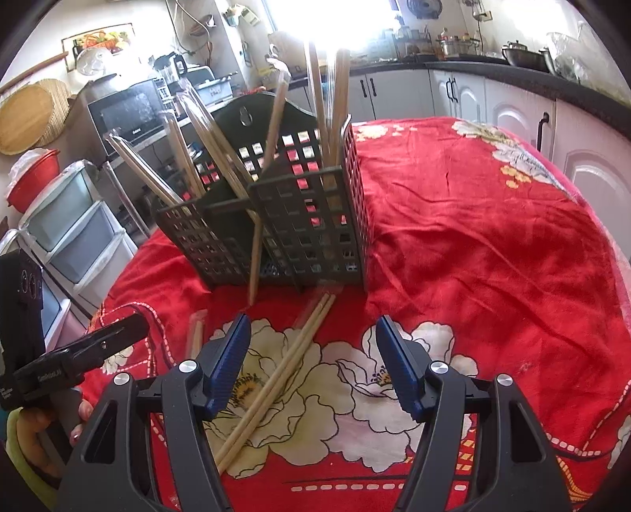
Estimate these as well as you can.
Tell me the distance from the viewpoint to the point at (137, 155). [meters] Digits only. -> 0.166
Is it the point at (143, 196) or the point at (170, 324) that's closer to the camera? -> point at (170, 324)
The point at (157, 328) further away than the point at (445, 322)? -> yes
